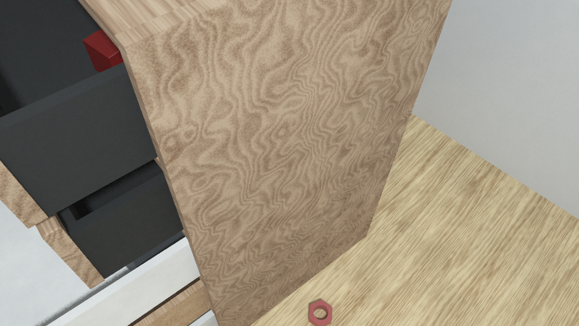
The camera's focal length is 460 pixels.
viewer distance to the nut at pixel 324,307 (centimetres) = 66.1
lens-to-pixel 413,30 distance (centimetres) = 37.1
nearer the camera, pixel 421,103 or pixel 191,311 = pixel 191,311
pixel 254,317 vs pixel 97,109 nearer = pixel 97,109
